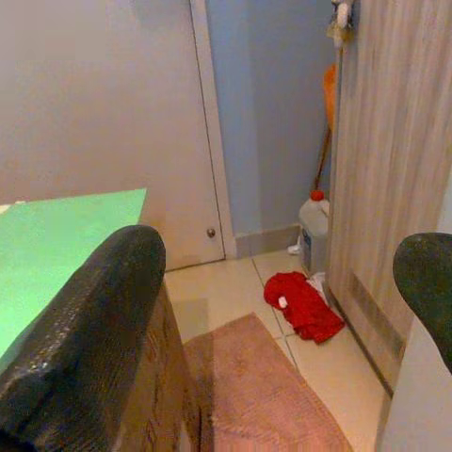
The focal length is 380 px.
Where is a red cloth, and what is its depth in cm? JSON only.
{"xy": [314, 320], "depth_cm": 99.3}
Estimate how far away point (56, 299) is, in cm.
6.6
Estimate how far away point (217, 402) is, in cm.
86.3
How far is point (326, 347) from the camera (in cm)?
96.6
